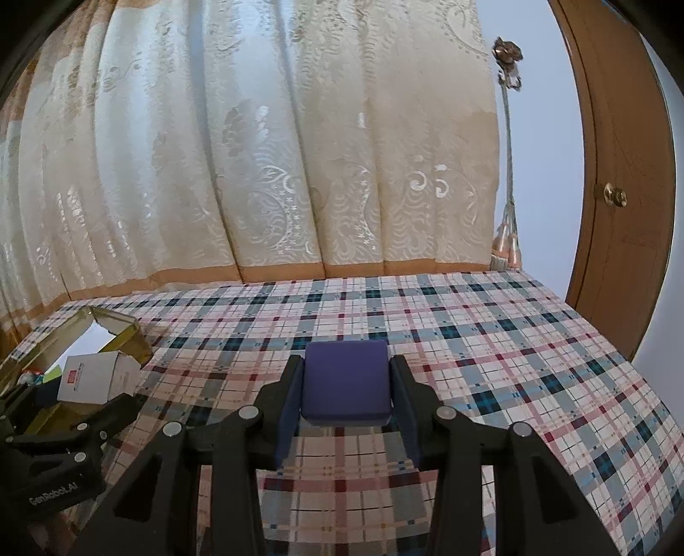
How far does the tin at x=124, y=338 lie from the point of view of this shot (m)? 0.216 m
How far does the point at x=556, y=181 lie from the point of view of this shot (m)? 0.397 m
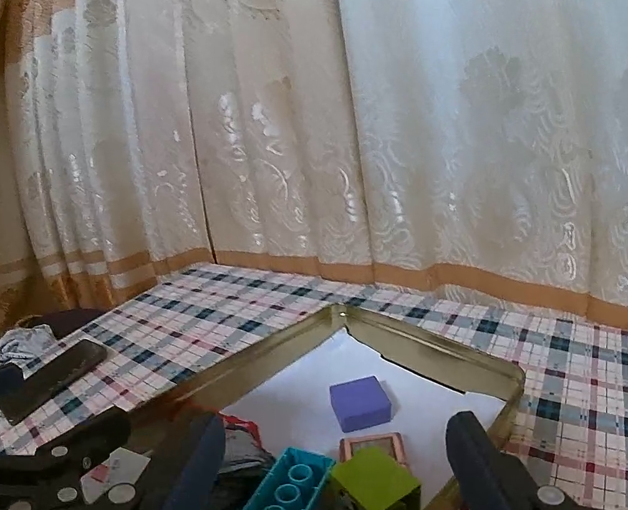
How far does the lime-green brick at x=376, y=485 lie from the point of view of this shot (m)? 0.161 m
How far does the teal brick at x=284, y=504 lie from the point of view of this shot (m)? 0.165 m
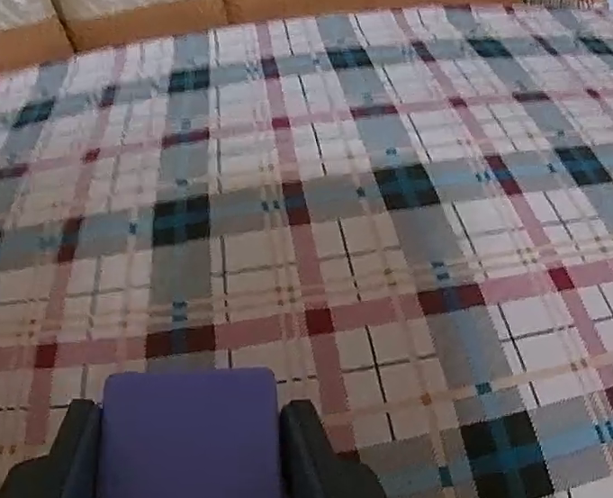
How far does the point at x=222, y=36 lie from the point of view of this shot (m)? 0.304 m
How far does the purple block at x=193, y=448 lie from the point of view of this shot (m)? 0.104 m
